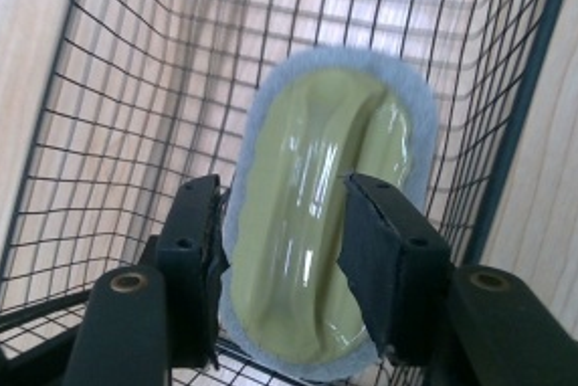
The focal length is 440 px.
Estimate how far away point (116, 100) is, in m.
0.238
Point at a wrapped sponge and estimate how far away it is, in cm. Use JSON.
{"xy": [316, 156], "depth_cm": 16.4}
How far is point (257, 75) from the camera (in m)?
0.213
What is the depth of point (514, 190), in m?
0.179
